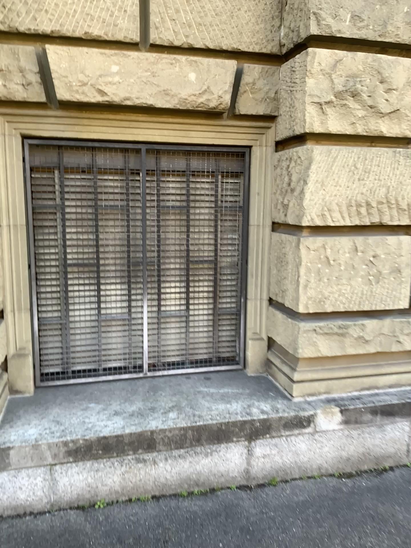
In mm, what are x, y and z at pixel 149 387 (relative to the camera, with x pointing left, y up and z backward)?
(348, -760, -2904)

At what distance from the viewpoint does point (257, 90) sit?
110 inches

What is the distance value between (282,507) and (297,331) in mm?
943

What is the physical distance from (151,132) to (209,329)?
1384 mm

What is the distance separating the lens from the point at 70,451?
2.36m

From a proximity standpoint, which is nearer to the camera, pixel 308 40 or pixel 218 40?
pixel 308 40

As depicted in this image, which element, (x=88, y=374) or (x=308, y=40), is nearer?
(x=308, y=40)

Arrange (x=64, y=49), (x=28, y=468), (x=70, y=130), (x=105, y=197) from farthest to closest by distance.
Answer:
(x=105, y=197)
(x=70, y=130)
(x=64, y=49)
(x=28, y=468)

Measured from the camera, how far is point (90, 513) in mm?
2322

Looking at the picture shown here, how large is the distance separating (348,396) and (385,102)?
176 centimetres

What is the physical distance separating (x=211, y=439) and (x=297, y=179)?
1590mm

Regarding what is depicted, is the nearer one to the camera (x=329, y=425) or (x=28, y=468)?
(x=28, y=468)

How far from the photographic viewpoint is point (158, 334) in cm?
317

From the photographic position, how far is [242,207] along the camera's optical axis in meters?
3.14

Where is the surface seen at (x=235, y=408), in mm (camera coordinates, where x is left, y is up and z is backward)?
(-178, -812, -2631)

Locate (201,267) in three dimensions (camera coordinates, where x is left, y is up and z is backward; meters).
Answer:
(0.02, 0.00, -3.16)

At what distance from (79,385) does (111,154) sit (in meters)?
1.48

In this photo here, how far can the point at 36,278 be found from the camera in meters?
2.85

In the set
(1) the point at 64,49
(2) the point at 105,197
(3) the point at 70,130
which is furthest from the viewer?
(2) the point at 105,197

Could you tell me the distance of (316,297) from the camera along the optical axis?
2.68 metres

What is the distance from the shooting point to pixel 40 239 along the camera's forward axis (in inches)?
112

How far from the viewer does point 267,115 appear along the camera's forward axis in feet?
9.32

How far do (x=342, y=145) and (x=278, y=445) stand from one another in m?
1.76
